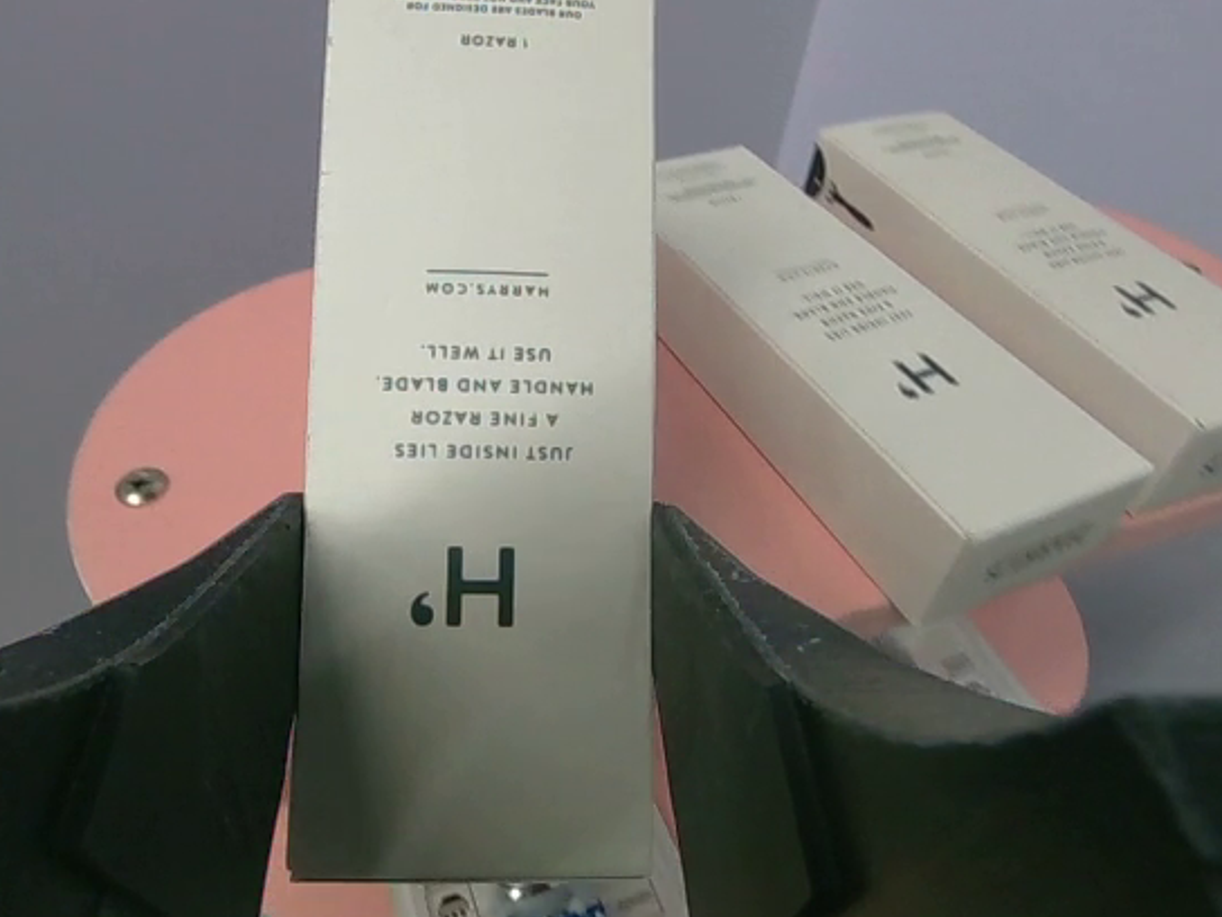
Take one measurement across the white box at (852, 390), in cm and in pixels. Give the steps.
Real size ≈ 6.6 cm
Edges: (784, 477), (930, 292)
Size in the image = √((930 − 784)² + (477 − 292)²) = 236 px
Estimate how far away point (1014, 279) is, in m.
0.250
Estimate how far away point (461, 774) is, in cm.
13.2
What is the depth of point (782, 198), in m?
0.276
